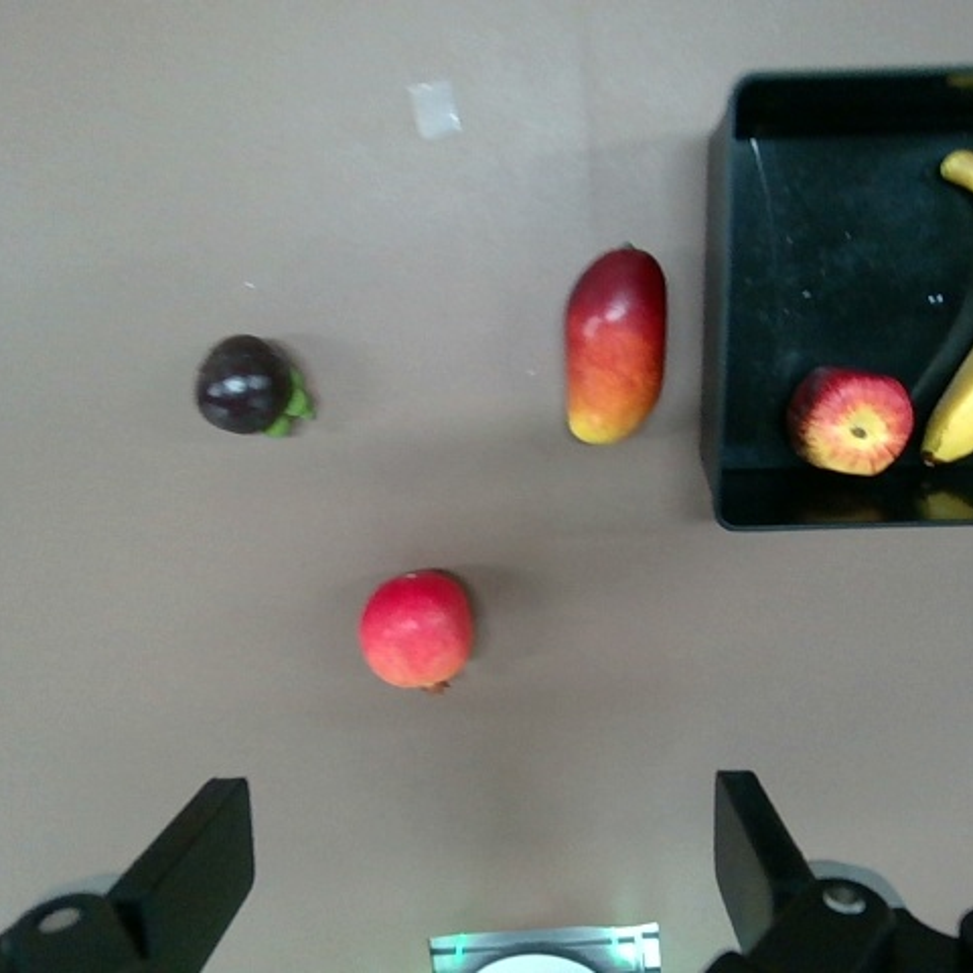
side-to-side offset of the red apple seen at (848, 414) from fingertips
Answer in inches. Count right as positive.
+7.7
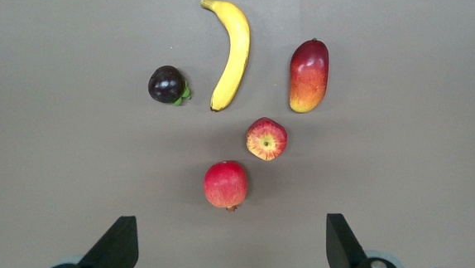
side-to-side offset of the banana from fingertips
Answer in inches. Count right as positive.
-0.9
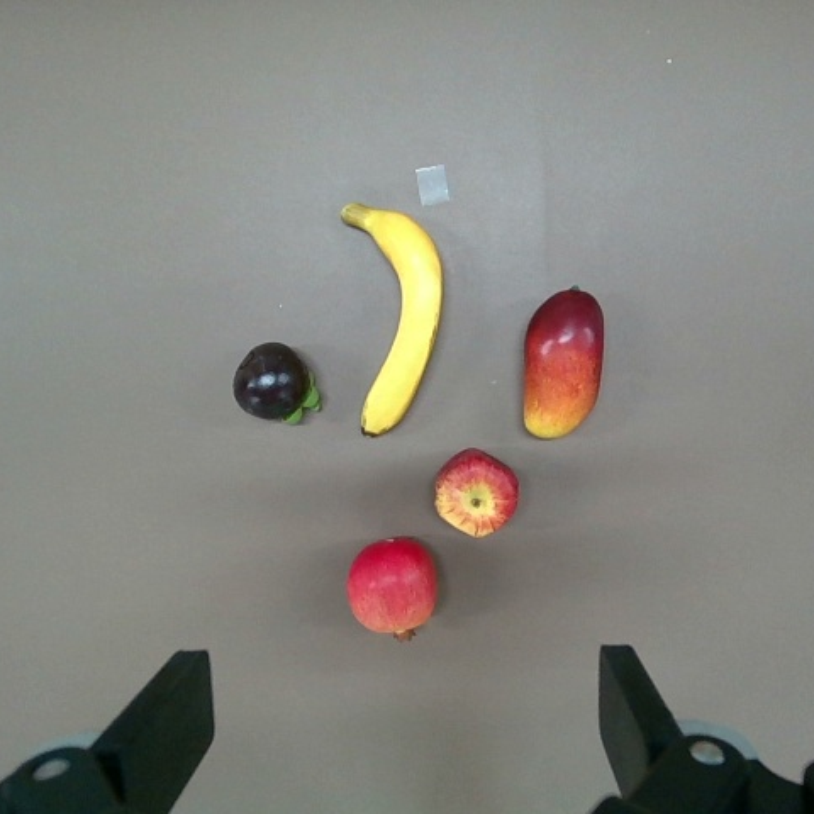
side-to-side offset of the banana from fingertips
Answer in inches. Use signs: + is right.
-0.9
